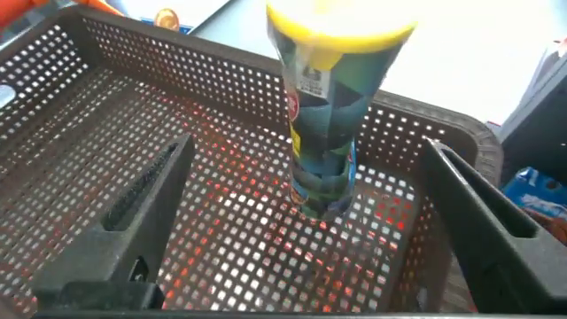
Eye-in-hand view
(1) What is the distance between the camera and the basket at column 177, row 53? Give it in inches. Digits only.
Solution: 13.5
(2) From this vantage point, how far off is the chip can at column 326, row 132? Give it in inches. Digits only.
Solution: 7.2
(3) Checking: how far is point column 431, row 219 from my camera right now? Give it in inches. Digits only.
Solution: 10.0
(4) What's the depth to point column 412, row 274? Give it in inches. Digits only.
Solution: 9.6
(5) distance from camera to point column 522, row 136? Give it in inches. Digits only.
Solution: 21.2
